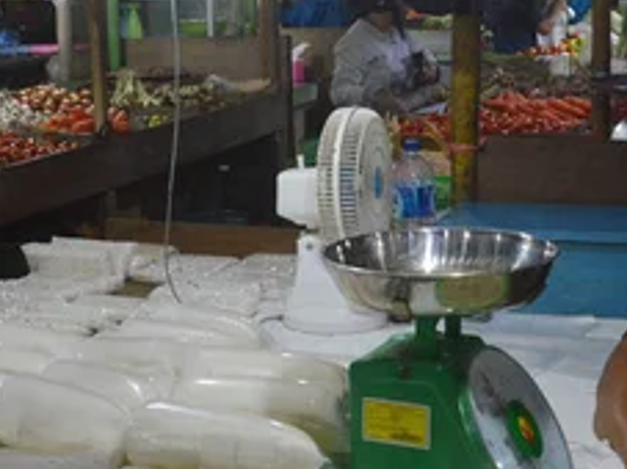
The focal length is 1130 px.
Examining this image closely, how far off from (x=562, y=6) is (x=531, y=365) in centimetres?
888

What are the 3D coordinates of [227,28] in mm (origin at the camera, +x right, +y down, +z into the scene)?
(-843, -2023, 11038)

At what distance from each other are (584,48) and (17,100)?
243 inches

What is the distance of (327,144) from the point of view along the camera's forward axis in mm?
2933

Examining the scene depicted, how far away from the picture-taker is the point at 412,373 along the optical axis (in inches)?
77.3

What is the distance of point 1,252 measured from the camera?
14.3 feet

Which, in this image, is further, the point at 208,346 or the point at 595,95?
the point at 595,95

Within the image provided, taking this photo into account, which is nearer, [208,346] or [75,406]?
[75,406]

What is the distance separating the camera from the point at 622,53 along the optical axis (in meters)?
9.61

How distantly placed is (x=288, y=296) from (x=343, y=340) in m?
0.32

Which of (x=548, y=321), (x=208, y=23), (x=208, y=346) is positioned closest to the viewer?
(x=208, y=346)

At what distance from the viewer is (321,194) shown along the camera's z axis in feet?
9.62

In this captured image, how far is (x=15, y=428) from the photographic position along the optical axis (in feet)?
7.34

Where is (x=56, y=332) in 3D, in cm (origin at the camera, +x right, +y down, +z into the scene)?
(-68, 26, 300)

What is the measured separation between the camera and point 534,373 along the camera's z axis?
9.53 feet

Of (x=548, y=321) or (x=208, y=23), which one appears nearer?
(x=548, y=321)

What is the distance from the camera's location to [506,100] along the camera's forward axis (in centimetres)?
773

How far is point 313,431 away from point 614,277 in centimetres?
148

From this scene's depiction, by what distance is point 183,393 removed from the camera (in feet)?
7.72

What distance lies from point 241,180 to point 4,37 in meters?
5.15

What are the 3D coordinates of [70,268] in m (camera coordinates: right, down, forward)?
(-0.82, 0.12, 3.78)

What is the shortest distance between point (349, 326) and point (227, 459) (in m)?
1.06

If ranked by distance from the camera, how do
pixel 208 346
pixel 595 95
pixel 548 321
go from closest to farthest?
pixel 208 346, pixel 548 321, pixel 595 95
